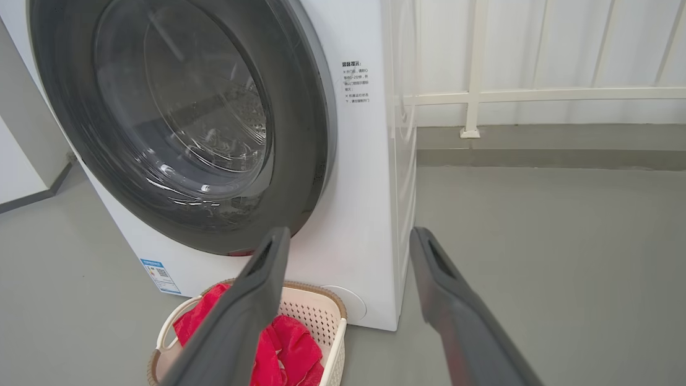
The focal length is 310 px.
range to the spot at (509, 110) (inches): 46
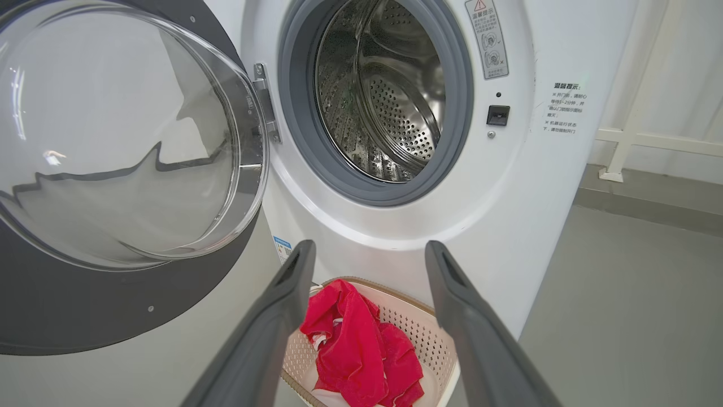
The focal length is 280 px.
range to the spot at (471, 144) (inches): 13
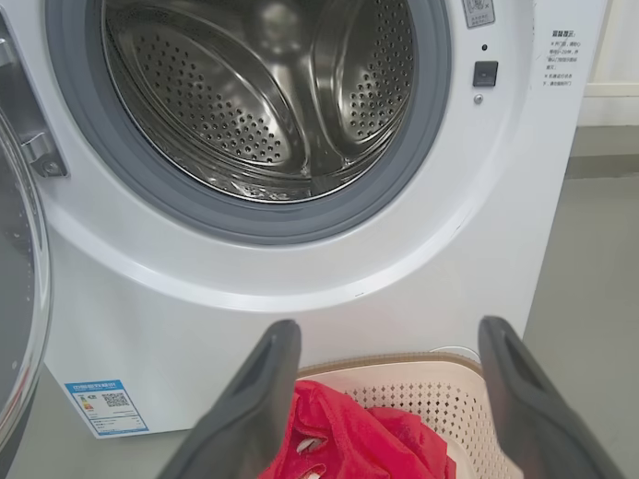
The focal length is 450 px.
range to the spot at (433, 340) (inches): 21
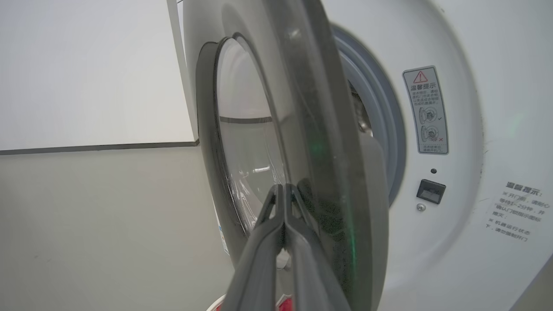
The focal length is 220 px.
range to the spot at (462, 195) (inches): 7
